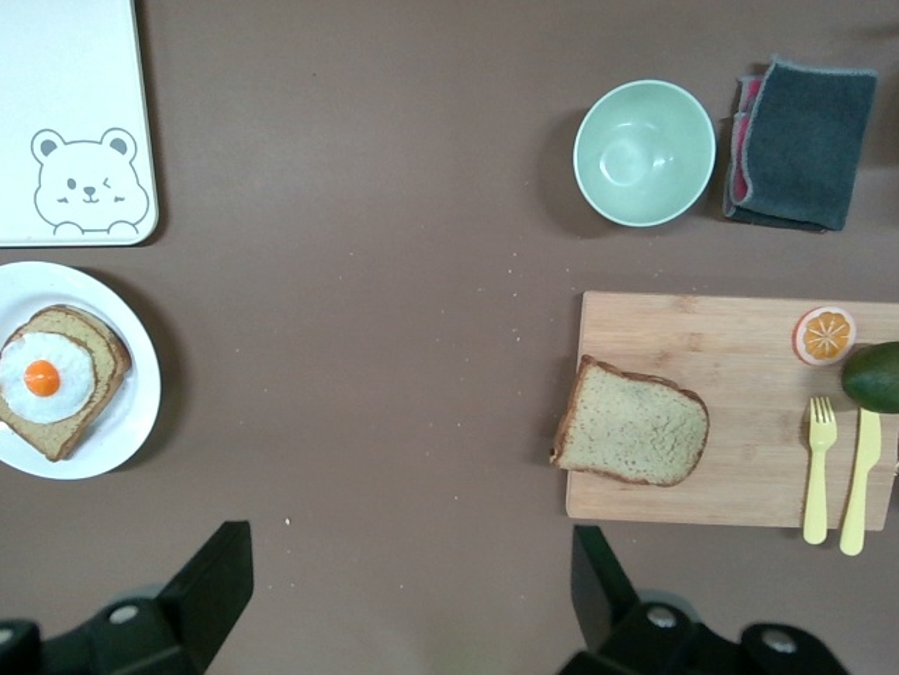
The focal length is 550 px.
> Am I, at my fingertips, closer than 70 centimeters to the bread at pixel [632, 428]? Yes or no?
yes
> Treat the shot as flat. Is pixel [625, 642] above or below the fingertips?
below
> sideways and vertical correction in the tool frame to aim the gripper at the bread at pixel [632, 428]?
right 19.1 centimeters; down 7.0 centimeters
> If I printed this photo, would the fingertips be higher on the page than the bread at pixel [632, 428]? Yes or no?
no
